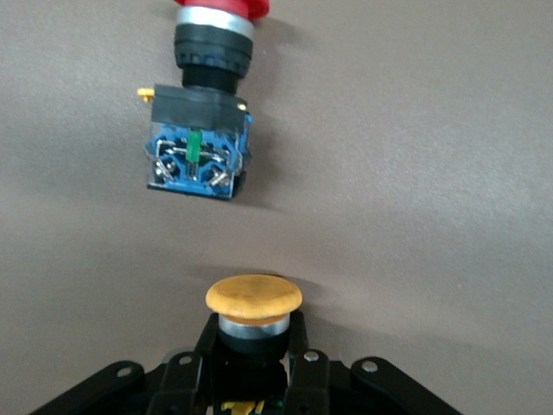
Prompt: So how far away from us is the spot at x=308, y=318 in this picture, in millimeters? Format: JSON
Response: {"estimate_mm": 158}

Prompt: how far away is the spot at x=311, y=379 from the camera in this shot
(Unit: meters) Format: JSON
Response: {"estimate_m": 0.103}

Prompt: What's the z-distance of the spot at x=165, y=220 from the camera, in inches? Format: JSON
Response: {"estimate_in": 6.1}

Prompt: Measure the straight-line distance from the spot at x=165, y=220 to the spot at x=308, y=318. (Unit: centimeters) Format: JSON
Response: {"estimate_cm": 8.2}

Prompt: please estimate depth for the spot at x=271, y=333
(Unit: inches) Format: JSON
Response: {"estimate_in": 5.0}

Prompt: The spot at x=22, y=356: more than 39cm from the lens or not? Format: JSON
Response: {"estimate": false}

